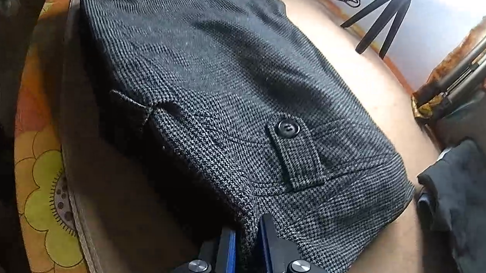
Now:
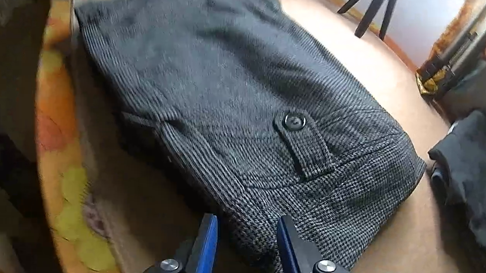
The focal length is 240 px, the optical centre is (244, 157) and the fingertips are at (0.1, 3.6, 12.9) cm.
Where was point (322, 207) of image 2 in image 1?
[307, 221]
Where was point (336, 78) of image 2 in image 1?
[334, 89]
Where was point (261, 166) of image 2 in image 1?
[248, 170]
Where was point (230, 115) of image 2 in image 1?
[225, 110]
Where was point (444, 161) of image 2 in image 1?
[433, 187]
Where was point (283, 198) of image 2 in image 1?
[266, 207]
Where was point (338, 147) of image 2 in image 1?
[331, 159]
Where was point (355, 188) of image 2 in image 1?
[344, 205]
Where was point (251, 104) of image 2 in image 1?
[245, 105]
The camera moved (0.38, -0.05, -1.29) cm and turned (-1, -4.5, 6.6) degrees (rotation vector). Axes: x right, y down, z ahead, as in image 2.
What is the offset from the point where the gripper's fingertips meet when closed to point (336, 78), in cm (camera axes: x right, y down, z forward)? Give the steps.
In image 1: (334, 89)
Lens distortion: too large to triangulate
Depth by eye ≈ 22.5 cm
Right of the camera ≈ 9.5 cm
Down from the camera ≈ -8.2 cm
Offset = (right, down, depth) - fingertips = (9.5, -8.2, 22.5) - (0.1, 3.6, 12.9) = (9.4, -11.8, 9.6) cm
Would closing now pinch that exact spot? no
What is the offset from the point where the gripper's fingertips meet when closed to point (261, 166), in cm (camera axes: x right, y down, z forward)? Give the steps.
In image 1: (248, 170)
Lens distortion: small
Corrected for the turn = (248, 170) rotated by (1, 4.5, -6.6) degrees = (268, 164)
Parallax in x = 268 - 261 = 7 px, too small to triangulate
Depth by eye ≈ 16.0 cm
Right of the camera = (x - centre x) · depth / focal length = (261 - 244) · 16.0 / 240 = 1.1 cm
Down from the camera = (y - centre y) · depth / focal length = (166 - 157) · 16.0 / 240 = 0.6 cm
Offset = (right, down, depth) - fingertips = (1.1, 0.6, 16.0) - (0.1, 3.6, 12.9) = (1.0, -3.0, 3.1) cm
Would closing now pinch that exact spot? no
